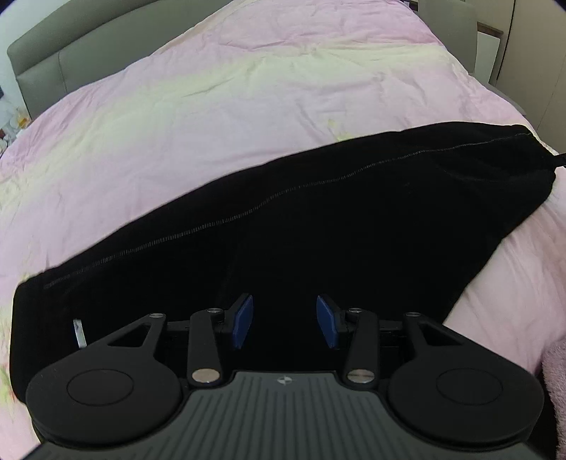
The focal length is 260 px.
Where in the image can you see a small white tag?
[80, 333]

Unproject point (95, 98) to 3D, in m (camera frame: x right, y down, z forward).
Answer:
(-0.599, -0.445, 0.596)

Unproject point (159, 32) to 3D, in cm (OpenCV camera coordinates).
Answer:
(-53.4, -88.9, 78.8)

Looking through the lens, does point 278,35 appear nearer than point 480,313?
No

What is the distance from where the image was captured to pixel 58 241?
0.32 meters

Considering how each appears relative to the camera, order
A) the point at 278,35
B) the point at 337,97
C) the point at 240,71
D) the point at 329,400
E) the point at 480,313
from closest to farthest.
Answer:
the point at 329,400
the point at 480,313
the point at 337,97
the point at 240,71
the point at 278,35

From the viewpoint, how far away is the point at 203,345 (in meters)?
0.08

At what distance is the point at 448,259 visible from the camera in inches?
9.72

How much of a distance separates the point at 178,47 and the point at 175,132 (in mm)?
614

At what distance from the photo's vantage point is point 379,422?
44 mm

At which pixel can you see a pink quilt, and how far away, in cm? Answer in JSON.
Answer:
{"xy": [198, 117], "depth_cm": 44.2}

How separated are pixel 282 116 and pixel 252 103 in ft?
0.27

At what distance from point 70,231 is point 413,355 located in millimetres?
474

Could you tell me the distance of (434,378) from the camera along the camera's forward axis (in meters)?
0.05

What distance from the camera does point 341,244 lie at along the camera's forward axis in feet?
0.87

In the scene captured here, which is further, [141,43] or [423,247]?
[141,43]

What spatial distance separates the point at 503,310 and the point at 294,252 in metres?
0.25

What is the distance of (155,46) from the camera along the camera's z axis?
2.689 ft

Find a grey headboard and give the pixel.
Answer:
(71,46)

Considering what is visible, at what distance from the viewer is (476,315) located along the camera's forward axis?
210 millimetres
